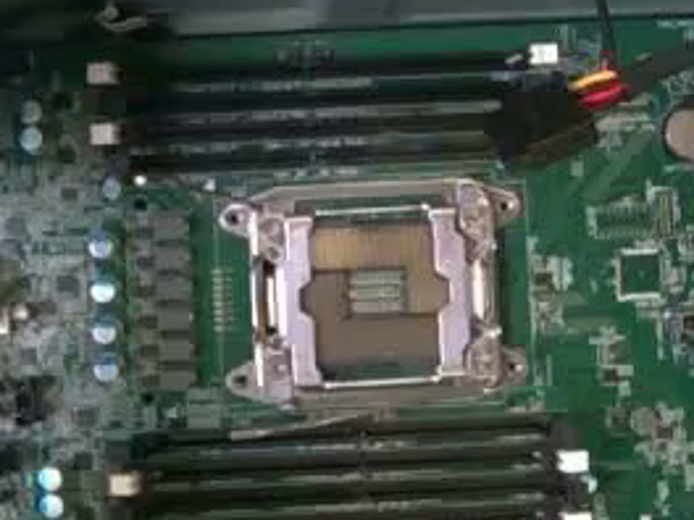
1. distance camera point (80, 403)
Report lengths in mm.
The camera is 359 millimetres from point (80, 403).
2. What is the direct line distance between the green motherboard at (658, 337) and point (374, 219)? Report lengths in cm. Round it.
roughly 11 centimetres
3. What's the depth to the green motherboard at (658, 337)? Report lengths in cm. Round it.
About 37 centimetres.
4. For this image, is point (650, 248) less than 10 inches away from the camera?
No
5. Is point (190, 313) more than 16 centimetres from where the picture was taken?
Yes
